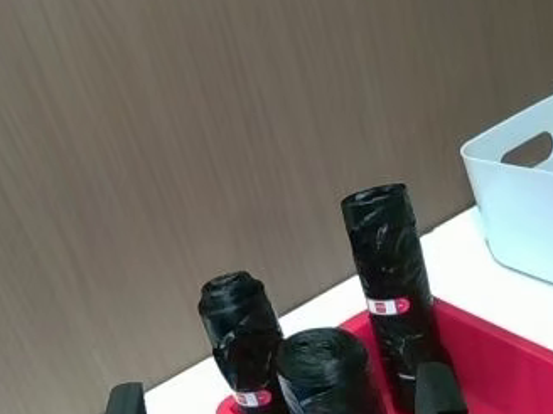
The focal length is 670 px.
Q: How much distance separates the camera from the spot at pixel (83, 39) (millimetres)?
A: 513 mm
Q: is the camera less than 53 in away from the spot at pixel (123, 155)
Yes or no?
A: yes
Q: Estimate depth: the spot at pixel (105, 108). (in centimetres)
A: 53.3 cm
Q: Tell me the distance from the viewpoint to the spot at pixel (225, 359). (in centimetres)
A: 39.0 cm
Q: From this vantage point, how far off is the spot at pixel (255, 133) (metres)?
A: 0.604 m
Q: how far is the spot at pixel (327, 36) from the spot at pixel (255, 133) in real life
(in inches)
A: 4.5 in
